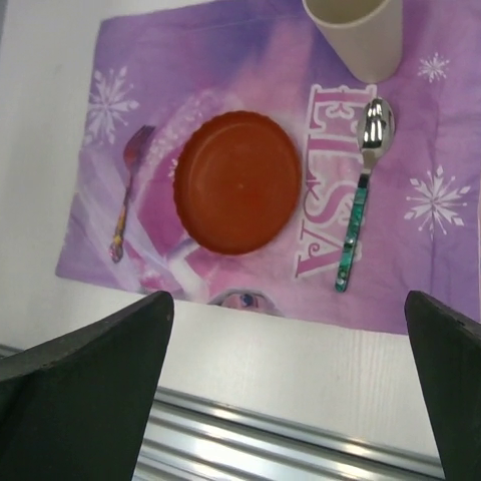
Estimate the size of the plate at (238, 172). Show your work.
Actual size ≈ 17.3 cm
Edges: (237, 111), (237, 254)
Size in pixels = 254 - 111 = 143 px
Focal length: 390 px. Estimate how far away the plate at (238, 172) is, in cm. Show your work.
Depth = focal length × actual size / size in pixels = 390 × 17.3 / 143 = 47.2 cm
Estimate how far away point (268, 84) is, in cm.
49.3
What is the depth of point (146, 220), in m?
0.537
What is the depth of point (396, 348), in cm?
40.7
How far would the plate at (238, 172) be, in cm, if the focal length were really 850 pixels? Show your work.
Depth = focal length × actual size / size in pixels = 850 × 17.3 / 143 = 102.8 cm
